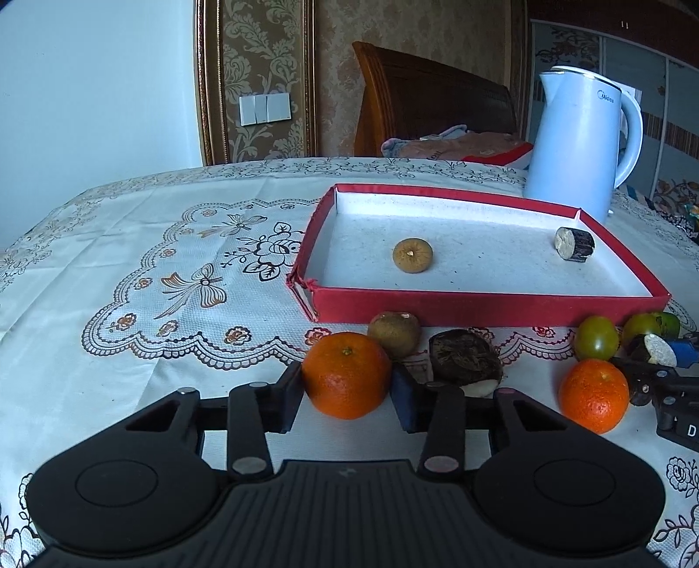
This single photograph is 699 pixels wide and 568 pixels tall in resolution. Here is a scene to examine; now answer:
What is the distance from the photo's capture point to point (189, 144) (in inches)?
30.09

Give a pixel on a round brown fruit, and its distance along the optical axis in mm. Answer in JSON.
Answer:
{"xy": [413, 256], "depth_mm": 246}

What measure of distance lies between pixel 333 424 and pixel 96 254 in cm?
33.5

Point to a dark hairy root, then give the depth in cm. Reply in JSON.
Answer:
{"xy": [465, 358], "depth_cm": 15.8}

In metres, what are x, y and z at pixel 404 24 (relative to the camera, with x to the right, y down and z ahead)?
(0.271, -1.229, 1.125)

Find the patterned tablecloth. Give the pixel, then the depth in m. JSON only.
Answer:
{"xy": [153, 262], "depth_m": 0.278}

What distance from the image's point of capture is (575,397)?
13.3 centimetres

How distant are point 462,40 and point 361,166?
5.676 feet

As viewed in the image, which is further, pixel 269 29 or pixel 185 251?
pixel 269 29

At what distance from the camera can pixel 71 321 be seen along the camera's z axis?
203 mm

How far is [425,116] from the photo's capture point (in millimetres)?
1290

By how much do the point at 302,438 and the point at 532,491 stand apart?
117 mm

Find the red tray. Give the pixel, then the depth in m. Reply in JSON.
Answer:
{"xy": [481, 306], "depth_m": 0.196}

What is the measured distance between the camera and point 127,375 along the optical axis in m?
0.167

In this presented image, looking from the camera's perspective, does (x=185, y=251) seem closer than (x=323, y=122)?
Yes

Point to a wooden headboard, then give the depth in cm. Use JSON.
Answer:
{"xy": [428, 96], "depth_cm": 128.7}

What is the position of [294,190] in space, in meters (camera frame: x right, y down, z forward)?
(-0.072, -0.140, 0.439)

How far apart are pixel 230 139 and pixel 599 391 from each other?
96.6 cm

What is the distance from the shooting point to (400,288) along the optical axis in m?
0.245

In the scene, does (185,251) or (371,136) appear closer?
(185,251)

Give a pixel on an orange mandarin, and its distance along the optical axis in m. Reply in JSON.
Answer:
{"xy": [347, 372], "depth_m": 0.132}

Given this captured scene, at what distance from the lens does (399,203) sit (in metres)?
0.349

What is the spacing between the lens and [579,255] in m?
0.269
